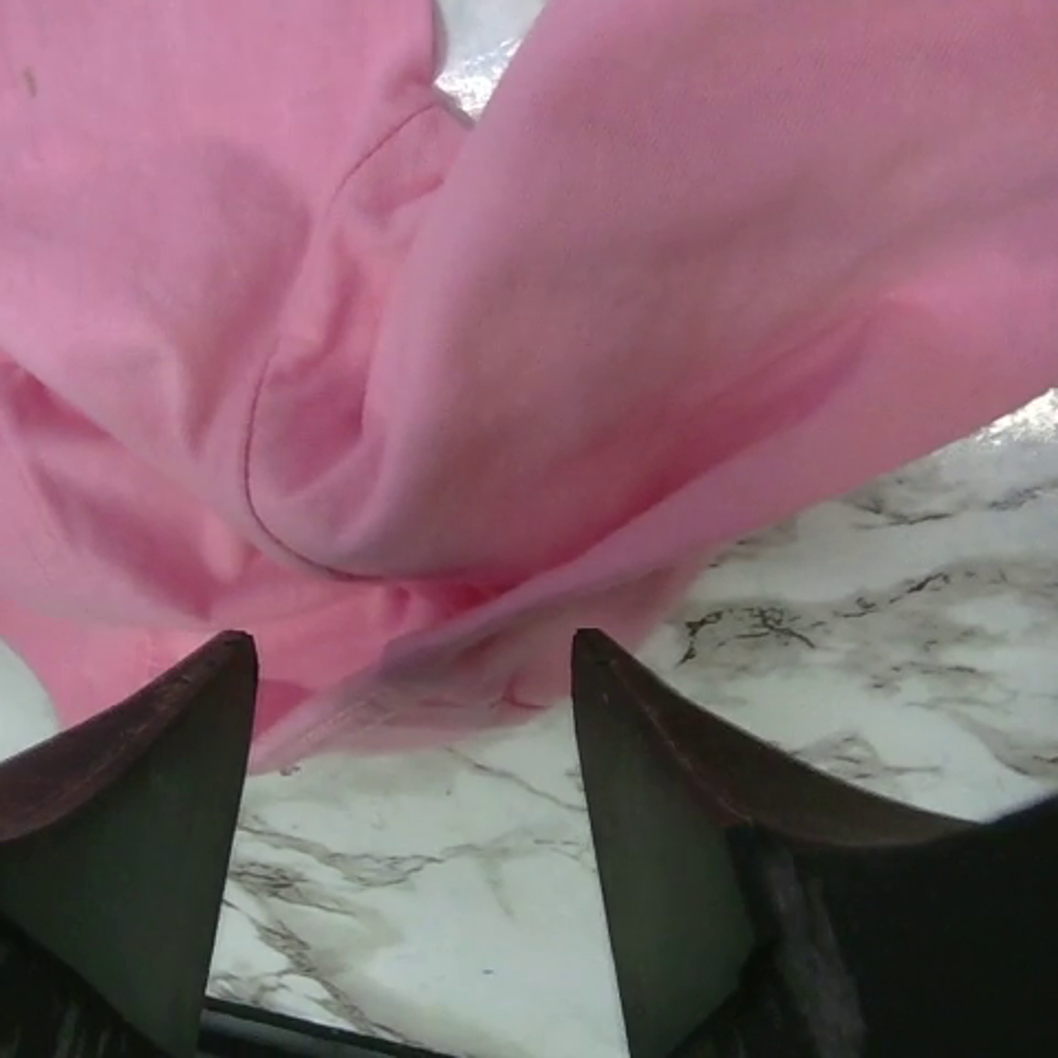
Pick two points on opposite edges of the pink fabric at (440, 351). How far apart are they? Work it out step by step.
Real span: about 12.5 cm
Opposite edges: (440, 102), (440, 737)
Span in pixels = 737 - 102 = 635 px
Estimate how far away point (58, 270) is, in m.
0.158
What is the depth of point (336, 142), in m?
0.157
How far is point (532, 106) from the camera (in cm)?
11.5
